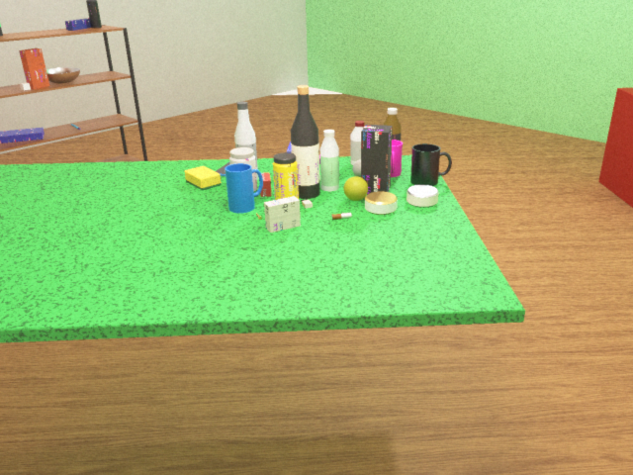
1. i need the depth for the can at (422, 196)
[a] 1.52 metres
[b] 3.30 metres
a
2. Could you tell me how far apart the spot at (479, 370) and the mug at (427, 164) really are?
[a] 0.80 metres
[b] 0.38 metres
a
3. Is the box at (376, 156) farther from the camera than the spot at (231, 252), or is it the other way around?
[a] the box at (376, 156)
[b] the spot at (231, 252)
a
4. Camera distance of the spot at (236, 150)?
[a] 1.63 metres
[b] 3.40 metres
a
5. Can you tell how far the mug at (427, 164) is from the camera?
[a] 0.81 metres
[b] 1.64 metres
b
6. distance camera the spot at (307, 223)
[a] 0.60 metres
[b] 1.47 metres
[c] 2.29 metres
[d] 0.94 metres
b
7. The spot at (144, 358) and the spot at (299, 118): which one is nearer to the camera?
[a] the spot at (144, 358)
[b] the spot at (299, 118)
b
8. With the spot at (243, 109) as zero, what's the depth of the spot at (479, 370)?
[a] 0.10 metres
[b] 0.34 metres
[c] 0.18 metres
b
